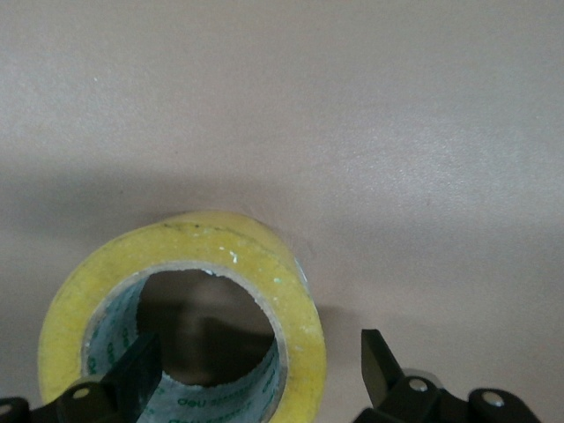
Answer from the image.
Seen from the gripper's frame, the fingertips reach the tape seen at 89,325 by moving 0.063 m left, 0.021 m up and 0.033 m back.
